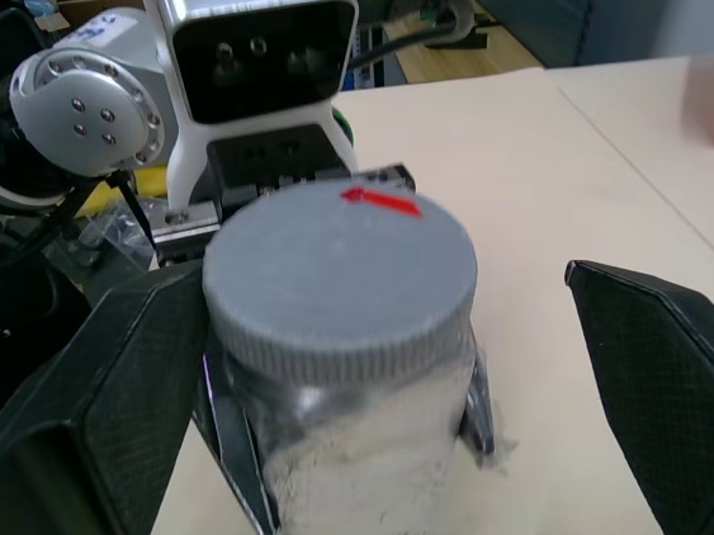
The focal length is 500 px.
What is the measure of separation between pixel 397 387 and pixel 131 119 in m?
0.182

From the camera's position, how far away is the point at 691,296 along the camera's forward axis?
7.2 centimetres

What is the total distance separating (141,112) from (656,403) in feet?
0.685

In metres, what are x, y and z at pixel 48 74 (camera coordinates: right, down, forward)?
(-0.124, -0.078, 0.201)

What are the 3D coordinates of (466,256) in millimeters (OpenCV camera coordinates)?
(19, -2, 87)

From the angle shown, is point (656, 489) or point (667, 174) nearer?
point (656, 489)

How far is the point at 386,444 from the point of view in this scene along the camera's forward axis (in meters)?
0.090

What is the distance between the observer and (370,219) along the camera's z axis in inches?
3.71

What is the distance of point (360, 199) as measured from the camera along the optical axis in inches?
3.95

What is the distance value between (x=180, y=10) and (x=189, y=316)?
2.48 inches

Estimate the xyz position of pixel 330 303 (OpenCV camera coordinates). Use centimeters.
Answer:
(-0.4, 0.5, 7.8)

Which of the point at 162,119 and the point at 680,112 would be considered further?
the point at 680,112

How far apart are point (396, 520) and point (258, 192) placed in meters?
0.087

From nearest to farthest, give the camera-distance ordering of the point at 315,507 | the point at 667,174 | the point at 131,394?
the point at 131,394, the point at 315,507, the point at 667,174

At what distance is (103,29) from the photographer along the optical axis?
0.207 m

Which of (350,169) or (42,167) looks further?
(42,167)

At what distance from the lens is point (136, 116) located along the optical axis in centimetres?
20.8

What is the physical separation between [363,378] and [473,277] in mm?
25

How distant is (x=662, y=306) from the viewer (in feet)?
0.234

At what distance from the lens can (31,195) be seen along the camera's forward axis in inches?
9.69

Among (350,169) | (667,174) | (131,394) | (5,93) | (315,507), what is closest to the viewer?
(131,394)

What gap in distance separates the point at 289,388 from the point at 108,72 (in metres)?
0.177

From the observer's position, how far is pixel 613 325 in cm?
8.4
